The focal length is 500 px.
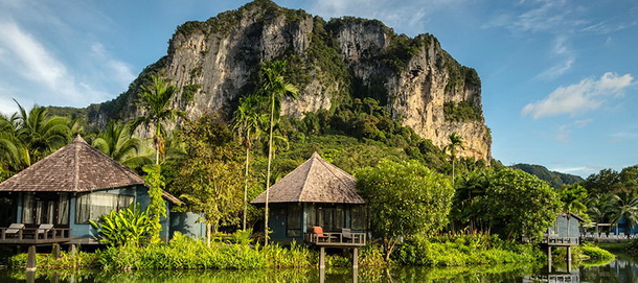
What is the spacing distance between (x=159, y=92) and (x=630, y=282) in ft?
72.4

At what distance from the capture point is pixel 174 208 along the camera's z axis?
23965 millimetres

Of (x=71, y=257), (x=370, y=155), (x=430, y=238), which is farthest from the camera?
(x=370, y=155)

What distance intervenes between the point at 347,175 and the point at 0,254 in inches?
636

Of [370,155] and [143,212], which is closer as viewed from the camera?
[143,212]

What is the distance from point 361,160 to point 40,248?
40.3m

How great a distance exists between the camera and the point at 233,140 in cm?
2353

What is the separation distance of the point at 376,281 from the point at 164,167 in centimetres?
1472

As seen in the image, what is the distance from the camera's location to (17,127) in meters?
27.9

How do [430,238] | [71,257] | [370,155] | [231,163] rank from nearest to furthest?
[71,257]
[231,163]
[430,238]
[370,155]

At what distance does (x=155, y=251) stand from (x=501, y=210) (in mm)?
19489

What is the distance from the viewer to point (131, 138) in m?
29.5

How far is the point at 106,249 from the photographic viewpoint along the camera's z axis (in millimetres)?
19958

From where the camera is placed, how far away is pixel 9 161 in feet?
78.8

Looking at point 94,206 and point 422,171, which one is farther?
point 422,171

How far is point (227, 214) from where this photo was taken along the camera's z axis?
22694 mm

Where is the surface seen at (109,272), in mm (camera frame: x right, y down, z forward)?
(-7849, 4890, 18543)

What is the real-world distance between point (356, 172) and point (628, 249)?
1204 inches

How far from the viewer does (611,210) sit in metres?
51.4

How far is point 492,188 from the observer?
2984cm

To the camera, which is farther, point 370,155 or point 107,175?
point 370,155

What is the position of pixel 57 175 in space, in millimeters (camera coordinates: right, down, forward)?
(-10783, 1422, 20410)

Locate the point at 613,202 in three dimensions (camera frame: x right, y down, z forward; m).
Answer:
(30.10, 6.22, 51.97)
